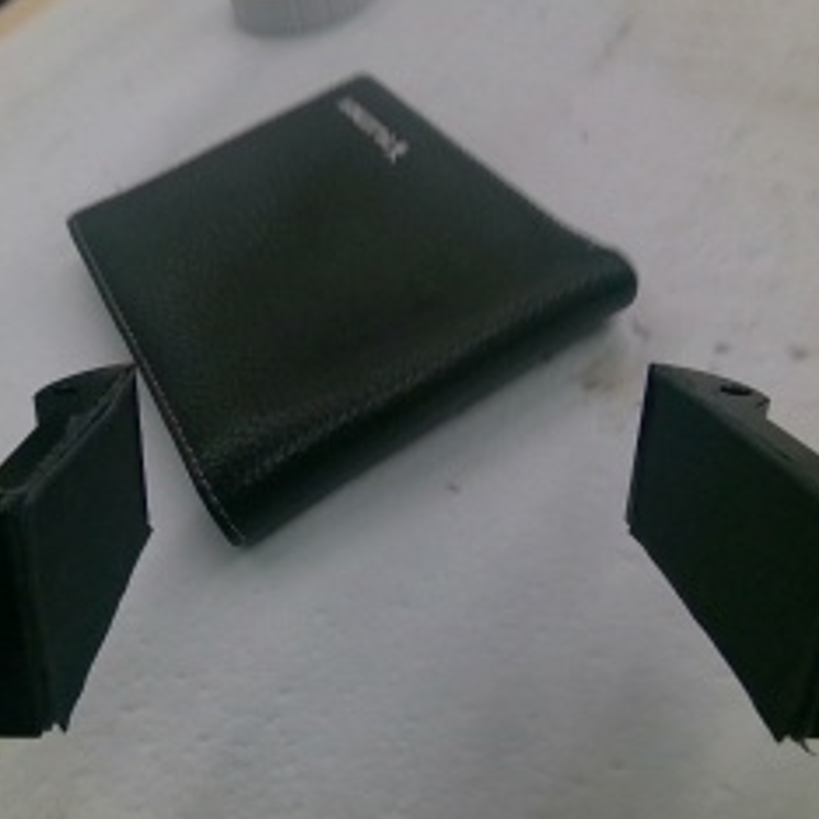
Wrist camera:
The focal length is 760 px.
how wide would u say the black wallet is
(Unit: mm) No need to be exact.
=> 92
